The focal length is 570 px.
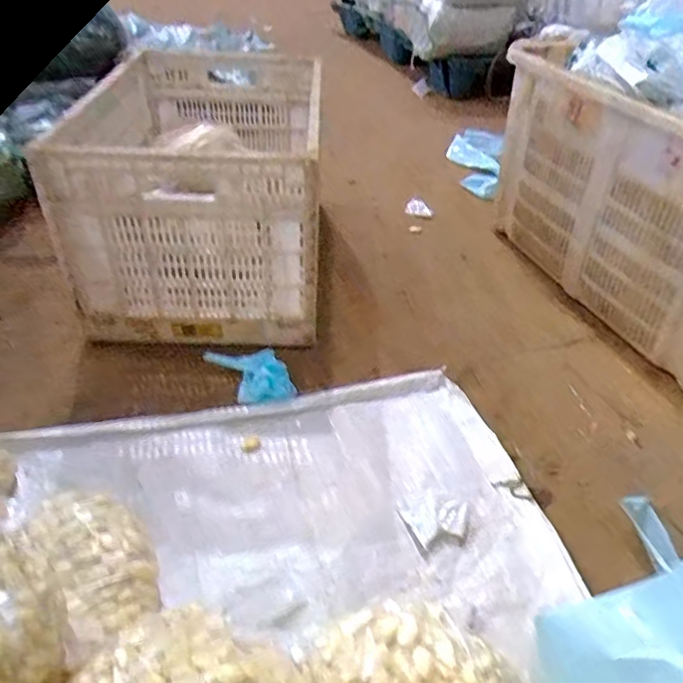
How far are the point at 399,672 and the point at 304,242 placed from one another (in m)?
0.53

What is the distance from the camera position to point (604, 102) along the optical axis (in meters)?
0.85

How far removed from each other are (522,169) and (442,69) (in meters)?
1.05

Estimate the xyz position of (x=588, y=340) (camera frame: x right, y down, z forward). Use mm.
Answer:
(402, -2, 934)

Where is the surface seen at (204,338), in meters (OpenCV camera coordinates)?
(-0.215, -0.005, 0.900)

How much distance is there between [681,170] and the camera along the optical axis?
779mm

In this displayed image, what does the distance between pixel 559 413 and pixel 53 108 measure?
126.5 centimetres

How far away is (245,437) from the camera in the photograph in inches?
29.71

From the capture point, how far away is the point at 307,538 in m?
0.64

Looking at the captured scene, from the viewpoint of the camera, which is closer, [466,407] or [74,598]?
[74,598]

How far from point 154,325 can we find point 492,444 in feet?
1.72

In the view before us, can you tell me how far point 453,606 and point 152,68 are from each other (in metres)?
0.97

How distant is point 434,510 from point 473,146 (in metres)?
1.29

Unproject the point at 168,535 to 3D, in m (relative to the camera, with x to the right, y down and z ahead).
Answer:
(-0.190, 0.213, 0.631)

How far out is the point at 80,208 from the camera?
739 mm

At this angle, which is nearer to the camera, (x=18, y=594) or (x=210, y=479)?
(x=18, y=594)

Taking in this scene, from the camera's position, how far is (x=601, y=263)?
95.5cm

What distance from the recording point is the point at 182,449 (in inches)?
28.89

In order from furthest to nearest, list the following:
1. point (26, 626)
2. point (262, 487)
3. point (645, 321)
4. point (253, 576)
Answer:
point (645, 321), point (262, 487), point (253, 576), point (26, 626)

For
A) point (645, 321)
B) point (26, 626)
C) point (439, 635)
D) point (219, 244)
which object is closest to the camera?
point (26, 626)

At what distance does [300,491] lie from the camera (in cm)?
69.5

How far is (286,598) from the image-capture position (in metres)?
0.59

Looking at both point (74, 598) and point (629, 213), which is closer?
point (74, 598)
